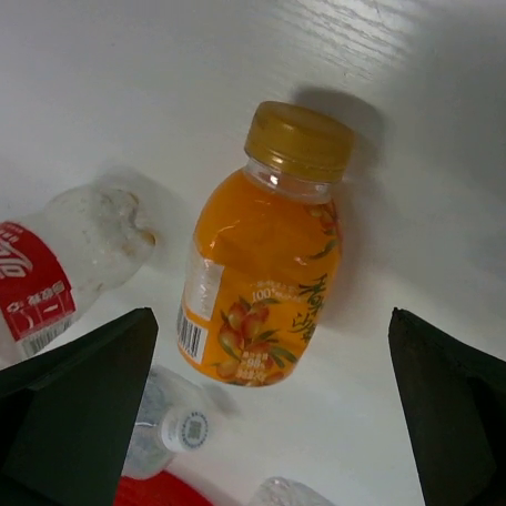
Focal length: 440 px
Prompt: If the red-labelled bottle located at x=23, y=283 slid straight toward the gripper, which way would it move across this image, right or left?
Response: right

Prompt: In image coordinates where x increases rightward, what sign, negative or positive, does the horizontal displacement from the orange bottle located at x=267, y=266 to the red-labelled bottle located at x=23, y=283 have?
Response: negative

